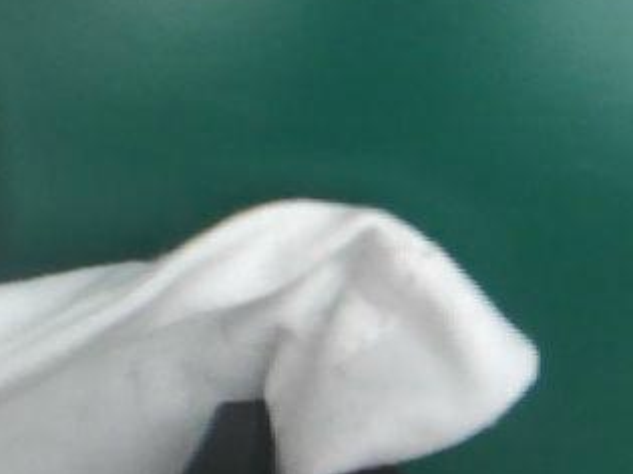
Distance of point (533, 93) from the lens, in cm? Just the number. 10.1
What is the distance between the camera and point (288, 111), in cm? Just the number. 10.3
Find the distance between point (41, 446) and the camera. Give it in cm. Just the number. 11.8
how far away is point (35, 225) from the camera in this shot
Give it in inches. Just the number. 4.4
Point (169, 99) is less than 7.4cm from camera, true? no
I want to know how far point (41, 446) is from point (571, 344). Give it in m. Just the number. 0.063
